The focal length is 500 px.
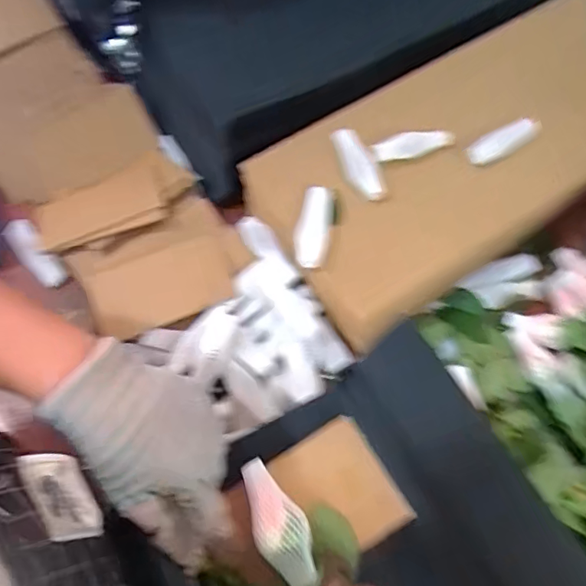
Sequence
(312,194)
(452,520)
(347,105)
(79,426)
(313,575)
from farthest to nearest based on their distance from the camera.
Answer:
(347,105) → (312,194) → (452,520) → (313,575) → (79,426)

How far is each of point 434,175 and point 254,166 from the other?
0.609 feet

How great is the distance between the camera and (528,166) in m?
0.519

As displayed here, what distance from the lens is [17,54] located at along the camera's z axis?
52.8 cm

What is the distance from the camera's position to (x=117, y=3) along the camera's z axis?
54.5 cm

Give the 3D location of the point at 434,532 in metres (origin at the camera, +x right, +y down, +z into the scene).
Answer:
(0.096, 0.162, 0.336)

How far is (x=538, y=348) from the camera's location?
507mm

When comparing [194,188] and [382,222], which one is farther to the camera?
[194,188]

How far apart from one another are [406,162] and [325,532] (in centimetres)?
36.5

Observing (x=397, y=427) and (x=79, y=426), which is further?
(x=397, y=427)

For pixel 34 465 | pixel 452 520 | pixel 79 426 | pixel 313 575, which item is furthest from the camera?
pixel 452 520

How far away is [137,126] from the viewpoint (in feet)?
1.907

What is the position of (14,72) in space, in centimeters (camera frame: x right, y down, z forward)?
(-29.3, -23.2, 53.0)

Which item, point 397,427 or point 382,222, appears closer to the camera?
point 397,427

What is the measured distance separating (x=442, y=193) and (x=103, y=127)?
0.384 m

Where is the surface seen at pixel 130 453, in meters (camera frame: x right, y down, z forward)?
(-0.089, 0.088, 0.273)

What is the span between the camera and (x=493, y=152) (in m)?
0.522

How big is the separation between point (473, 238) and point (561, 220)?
0.147m

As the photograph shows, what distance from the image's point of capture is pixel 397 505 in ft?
1.111

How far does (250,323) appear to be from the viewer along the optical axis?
0.526 m

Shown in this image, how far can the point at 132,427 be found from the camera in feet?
0.908

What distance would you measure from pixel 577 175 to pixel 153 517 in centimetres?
50.9

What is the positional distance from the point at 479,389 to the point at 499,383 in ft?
0.087
